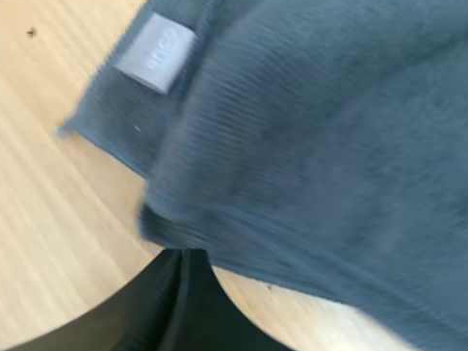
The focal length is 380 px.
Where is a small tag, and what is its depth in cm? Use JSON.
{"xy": [154, 59], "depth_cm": 16.5}
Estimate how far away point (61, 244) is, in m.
0.156
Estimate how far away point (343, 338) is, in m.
0.153
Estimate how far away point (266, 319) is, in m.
0.154
